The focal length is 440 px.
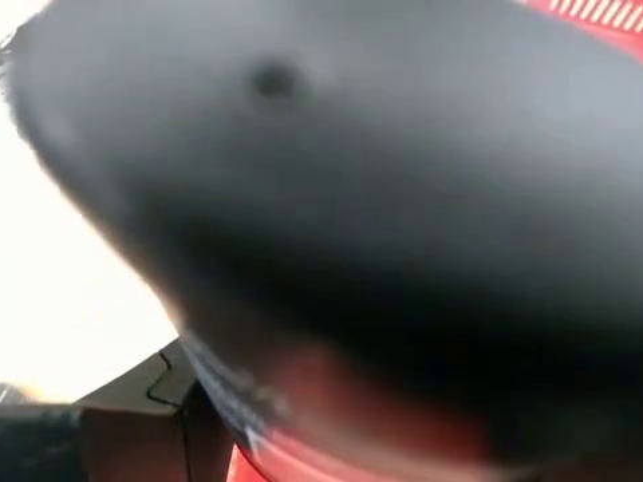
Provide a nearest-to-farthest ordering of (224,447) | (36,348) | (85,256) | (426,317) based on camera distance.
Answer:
(426,317), (224,447), (36,348), (85,256)

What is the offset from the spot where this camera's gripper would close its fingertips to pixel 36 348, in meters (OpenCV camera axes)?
(-0.130, 0.029, 0.074)

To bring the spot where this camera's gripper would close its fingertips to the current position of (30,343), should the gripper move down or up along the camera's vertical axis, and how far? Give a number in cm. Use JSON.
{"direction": "down", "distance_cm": 2.7}

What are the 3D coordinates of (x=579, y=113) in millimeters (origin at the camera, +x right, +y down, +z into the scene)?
(41, -20, 71)

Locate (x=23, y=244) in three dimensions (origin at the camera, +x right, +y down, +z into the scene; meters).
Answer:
(-0.146, 0.002, 0.203)

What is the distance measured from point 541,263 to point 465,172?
17mm

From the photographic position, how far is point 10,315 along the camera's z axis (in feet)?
0.618

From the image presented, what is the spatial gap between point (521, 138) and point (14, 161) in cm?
24.9

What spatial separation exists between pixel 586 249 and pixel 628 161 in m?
0.017

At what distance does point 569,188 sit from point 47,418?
71 mm

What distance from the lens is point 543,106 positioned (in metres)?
0.071

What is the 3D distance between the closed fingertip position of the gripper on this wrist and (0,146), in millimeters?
223

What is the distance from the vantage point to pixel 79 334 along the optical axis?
0.188 m

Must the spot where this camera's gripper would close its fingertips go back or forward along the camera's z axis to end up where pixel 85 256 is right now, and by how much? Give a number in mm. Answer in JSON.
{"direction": "forward", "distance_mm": 94}

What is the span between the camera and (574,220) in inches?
2.55

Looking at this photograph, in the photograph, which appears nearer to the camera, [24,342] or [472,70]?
[472,70]

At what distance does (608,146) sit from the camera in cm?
6.9

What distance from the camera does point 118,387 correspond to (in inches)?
2.43

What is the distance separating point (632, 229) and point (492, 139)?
0.023 meters

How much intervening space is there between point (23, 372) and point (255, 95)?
0.179 meters

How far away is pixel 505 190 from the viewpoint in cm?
6.6

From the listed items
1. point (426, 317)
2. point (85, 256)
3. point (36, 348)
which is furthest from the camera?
point (85, 256)

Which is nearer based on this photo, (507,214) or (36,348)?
(507,214)

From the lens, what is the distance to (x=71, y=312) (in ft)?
0.630

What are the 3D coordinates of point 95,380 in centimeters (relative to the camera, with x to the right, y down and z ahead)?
(-9.8, 6.0, 18.1)

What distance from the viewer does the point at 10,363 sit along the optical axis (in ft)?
0.590

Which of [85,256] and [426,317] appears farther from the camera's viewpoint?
[85,256]
